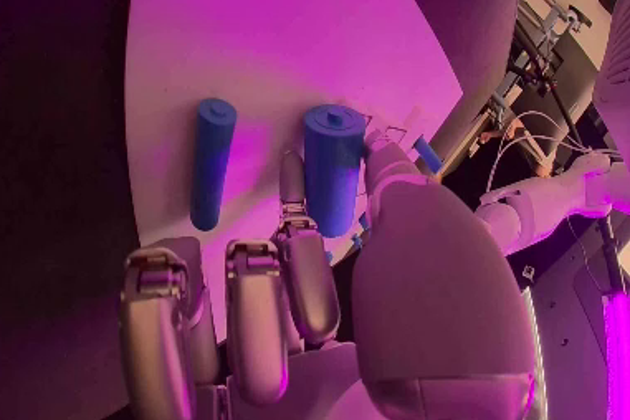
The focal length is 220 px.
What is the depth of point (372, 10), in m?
0.10
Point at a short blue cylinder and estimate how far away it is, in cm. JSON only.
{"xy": [214, 118], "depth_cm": 6.5}
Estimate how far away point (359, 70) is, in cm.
12.2
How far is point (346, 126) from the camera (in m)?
0.11
